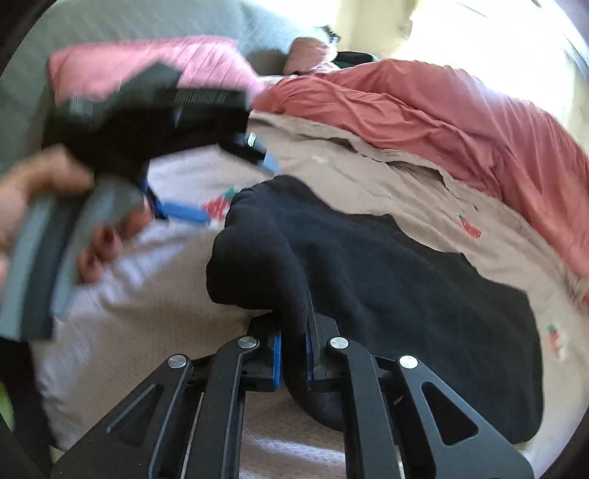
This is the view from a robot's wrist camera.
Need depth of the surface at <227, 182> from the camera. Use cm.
~31.1 centimetres

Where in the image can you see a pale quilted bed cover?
<147, 294>

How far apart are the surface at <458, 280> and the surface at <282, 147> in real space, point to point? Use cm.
~38.0 centimetres

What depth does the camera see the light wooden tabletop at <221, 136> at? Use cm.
I don't see a light wooden tabletop.

